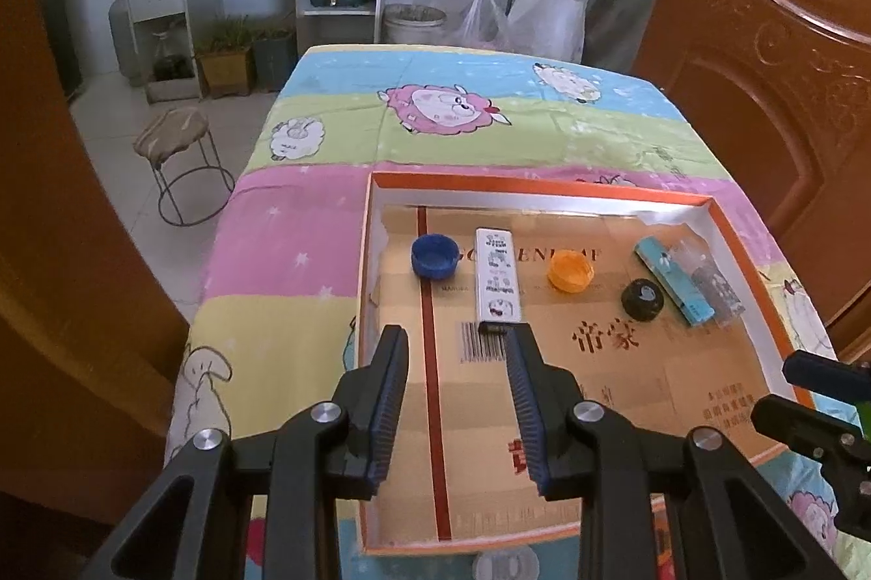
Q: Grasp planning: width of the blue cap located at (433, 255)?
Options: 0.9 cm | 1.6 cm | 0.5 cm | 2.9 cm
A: 2.9 cm
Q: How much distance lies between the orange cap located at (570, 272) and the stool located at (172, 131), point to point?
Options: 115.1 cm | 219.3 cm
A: 115.1 cm
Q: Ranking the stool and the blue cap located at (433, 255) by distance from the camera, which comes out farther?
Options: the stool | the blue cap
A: the stool
